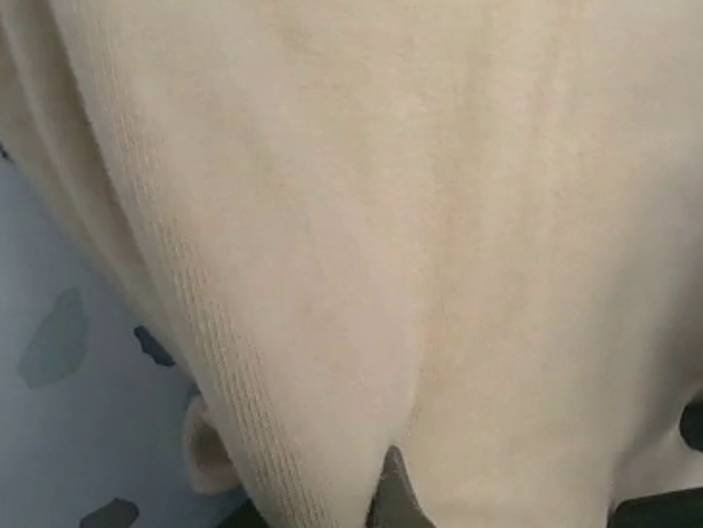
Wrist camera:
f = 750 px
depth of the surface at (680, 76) 19.9 cm
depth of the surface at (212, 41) 11.5 cm
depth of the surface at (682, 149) 20.3 cm
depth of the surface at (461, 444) 17.0 cm
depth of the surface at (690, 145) 20.4 cm
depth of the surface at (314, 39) 13.4 cm
